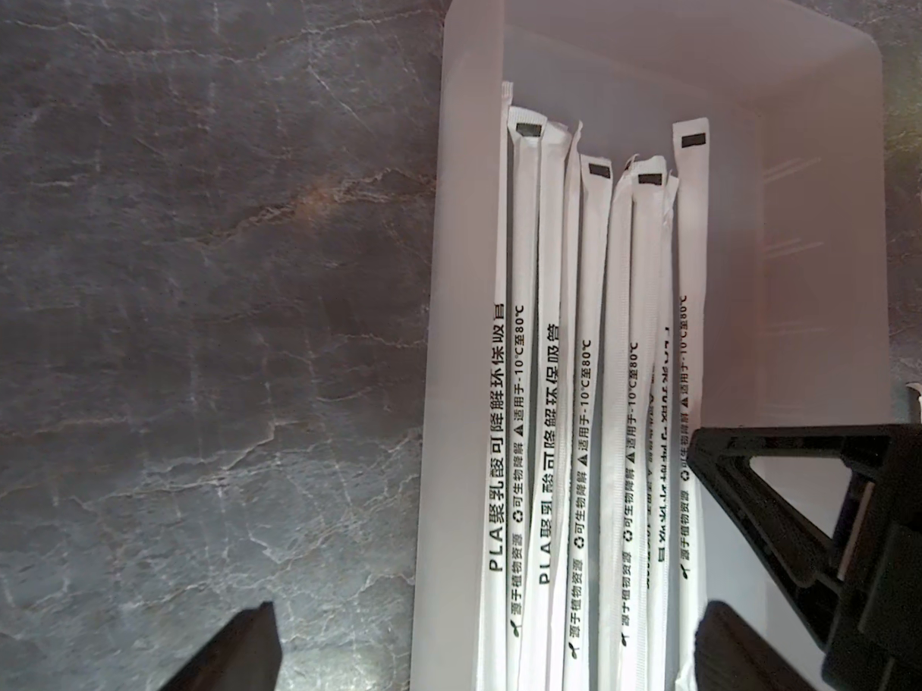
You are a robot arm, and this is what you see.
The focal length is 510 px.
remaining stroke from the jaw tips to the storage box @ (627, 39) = 0.183 m.
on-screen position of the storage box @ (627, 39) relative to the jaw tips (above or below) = Above.
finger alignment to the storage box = Right by 0.061 m, up by 0.097 m.
